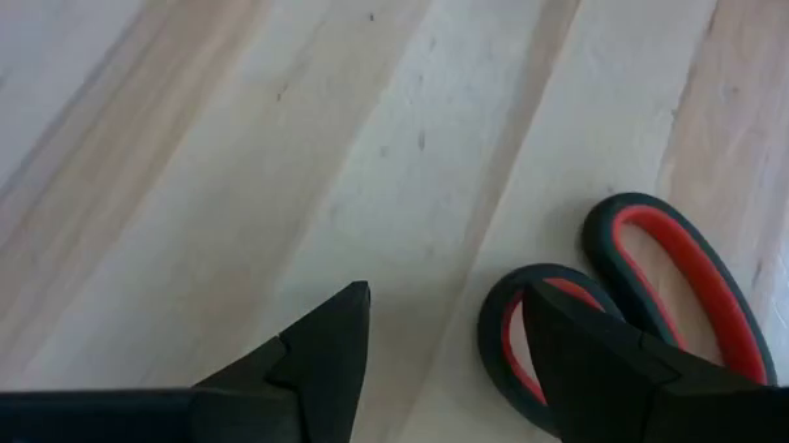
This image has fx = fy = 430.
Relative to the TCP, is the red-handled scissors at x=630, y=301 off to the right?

yes

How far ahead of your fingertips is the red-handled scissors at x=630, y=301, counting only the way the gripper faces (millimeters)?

7

